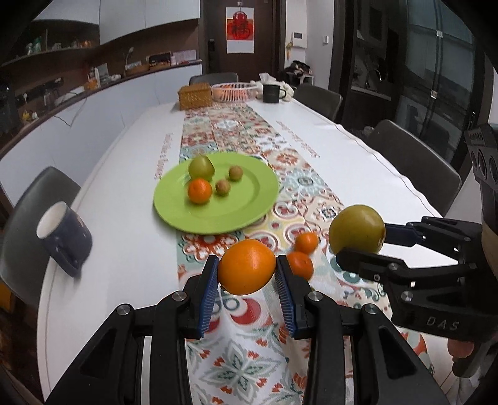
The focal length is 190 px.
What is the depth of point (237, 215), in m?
0.285
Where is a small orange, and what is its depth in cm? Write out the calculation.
Location: (199, 187)
Edge pixels: (195, 203), (203, 179)
Apparent span = sqrt((203 - 195)^2 + (203 - 179)^2) = 25 px
True span: about 4.1 cm
Distance from the camera = focal length * true span / apparent span = 190 * 4.1 / 25 = 31.2 cm
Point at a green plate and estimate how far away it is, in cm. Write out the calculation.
Location: (251, 197)
Edge pixels: (156, 210), (276, 177)
Apparent span = sqrt((276 - 156)^2 + (210 - 177)^2) = 124 px
True span: about 21.1 cm
Distance from the camera = focal length * true span / apparent span = 190 * 21.1 / 124 = 32.3 cm
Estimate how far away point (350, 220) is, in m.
0.127
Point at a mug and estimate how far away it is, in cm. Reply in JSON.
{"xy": [270, 90], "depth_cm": 78.6}
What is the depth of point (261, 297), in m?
0.208
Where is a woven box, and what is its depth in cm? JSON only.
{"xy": [194, 96], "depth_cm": 74.4}
